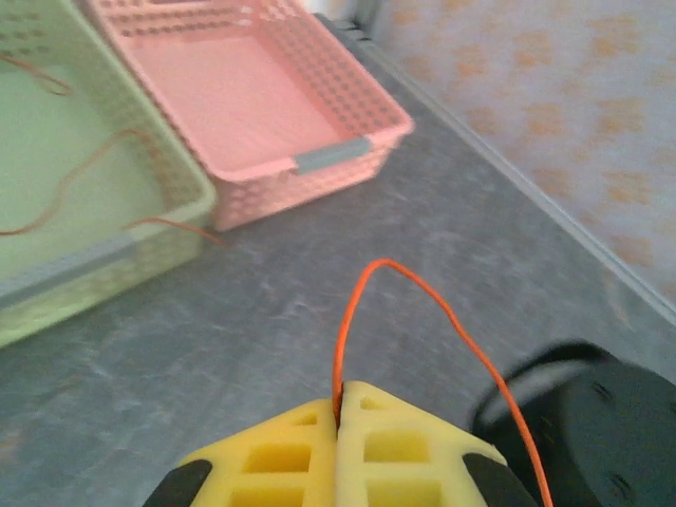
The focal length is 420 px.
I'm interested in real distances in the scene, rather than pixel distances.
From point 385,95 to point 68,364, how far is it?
355mm

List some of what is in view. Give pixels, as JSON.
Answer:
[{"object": "lifted cable", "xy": [382, 263]}, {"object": "loose cable", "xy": [67, 183]}]

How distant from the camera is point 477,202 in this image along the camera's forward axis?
1.625 feet

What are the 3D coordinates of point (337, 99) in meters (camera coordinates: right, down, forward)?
(0.005, -0.174, 0.466)

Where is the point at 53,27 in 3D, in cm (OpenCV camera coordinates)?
(-25.4, -20.6, 37.4)

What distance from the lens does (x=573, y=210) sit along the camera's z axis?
0.601 m

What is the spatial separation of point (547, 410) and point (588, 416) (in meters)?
0.011

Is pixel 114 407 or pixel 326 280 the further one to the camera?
pixel 326 280

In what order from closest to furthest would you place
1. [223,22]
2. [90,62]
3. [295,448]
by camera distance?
[295,448], [90,62], [223,22]

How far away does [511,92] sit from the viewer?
591mm

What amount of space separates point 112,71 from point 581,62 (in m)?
0.529

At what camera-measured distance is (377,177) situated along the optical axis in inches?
18.42

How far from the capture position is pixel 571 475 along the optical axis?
0.390 feet

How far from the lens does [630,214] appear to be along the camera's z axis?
21.63 inches

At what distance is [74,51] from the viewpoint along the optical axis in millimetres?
375

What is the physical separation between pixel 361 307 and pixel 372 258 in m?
0.057

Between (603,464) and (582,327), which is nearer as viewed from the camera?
(603,464)

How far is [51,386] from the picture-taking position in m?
0.269
